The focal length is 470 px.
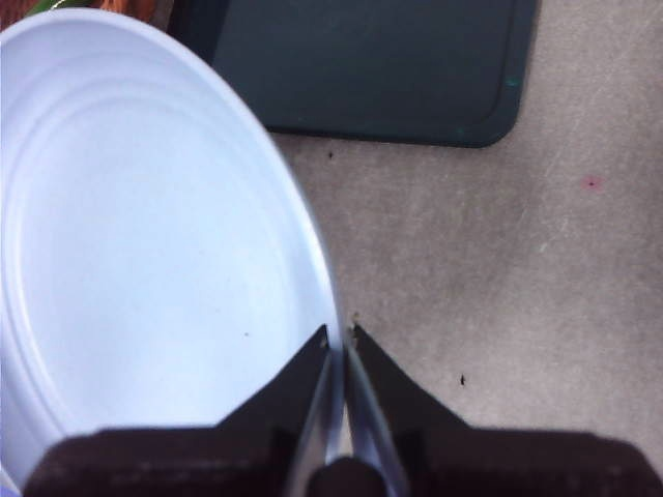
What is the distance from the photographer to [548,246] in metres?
0.269

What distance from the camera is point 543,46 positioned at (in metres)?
0.290

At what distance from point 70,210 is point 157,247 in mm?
42

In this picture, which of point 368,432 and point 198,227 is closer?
point 368,432

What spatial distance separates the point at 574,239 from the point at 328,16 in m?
0.223

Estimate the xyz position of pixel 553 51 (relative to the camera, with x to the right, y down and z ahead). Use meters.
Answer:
(0.131, -0.120, 0.288)

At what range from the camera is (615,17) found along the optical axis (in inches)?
11.05

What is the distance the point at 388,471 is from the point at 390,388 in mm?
18

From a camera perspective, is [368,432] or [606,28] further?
[606,28]

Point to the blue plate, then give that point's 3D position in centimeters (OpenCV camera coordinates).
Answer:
(136,250), at (-7.7, 0.1, 17.8)

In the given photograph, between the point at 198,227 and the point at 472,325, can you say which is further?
the point at 472,325

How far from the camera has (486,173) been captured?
0.287 metres

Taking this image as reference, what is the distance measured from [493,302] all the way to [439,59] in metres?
0.159

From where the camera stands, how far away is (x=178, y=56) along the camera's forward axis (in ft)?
0.447

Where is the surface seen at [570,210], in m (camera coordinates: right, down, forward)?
(0.132, -0.021, 0.270)

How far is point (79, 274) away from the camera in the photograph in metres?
0.189

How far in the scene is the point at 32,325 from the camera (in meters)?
0.199

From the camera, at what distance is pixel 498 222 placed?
0.917 feet
